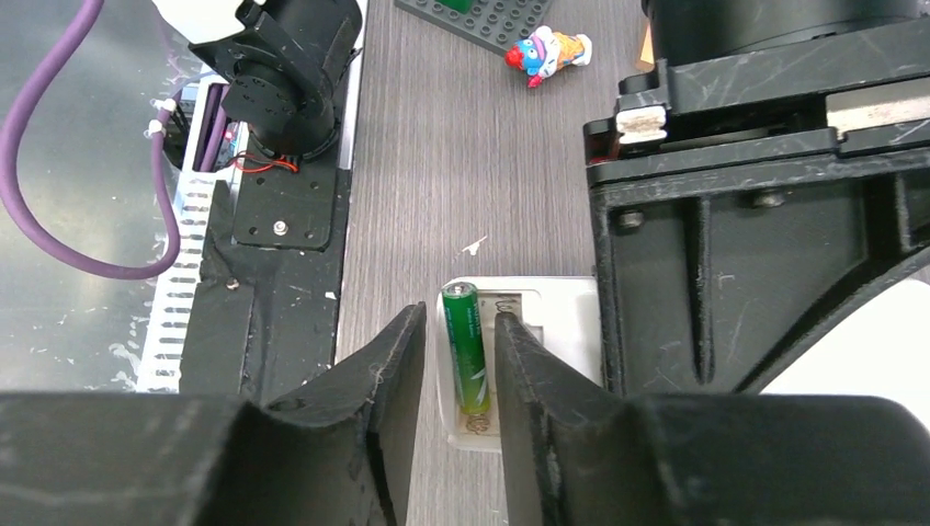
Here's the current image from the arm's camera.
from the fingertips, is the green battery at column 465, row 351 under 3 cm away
Yes.
